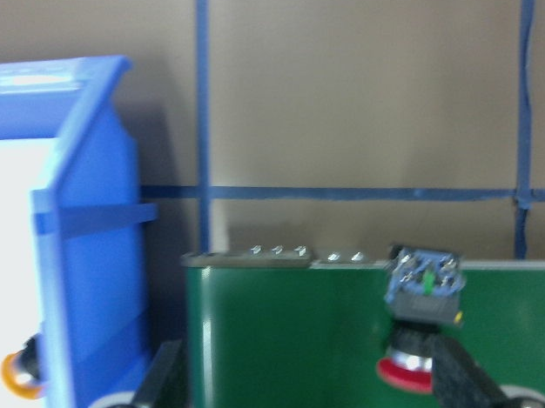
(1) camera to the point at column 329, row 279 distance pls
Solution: 244 millimetres
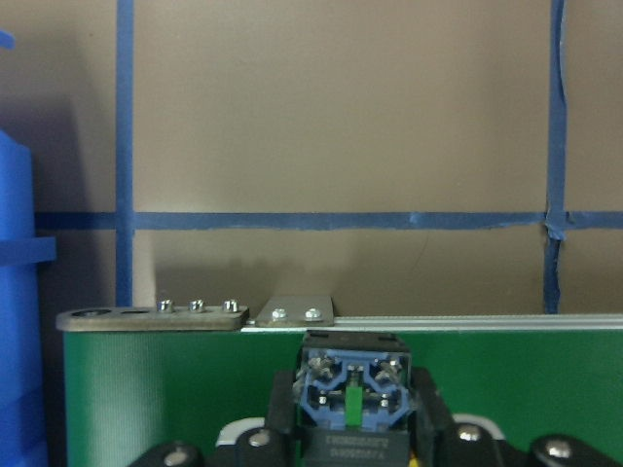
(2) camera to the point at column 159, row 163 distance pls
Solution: 259 millimetres
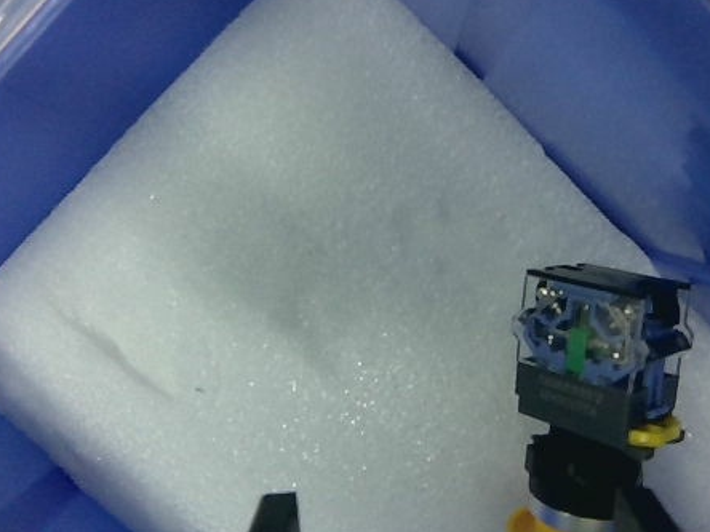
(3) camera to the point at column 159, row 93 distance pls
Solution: 218 millimetres
